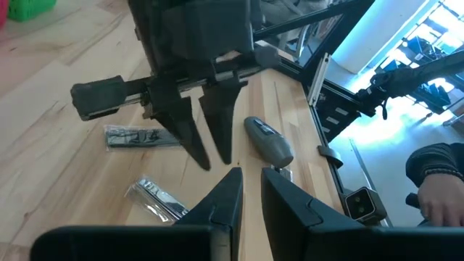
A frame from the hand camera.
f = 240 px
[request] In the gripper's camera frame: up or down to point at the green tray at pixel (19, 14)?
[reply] up
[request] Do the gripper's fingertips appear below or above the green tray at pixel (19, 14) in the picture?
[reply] below
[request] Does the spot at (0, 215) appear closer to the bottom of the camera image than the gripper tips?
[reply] yes
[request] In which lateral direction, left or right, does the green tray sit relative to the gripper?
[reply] left
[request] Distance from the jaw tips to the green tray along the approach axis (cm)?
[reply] 28.7
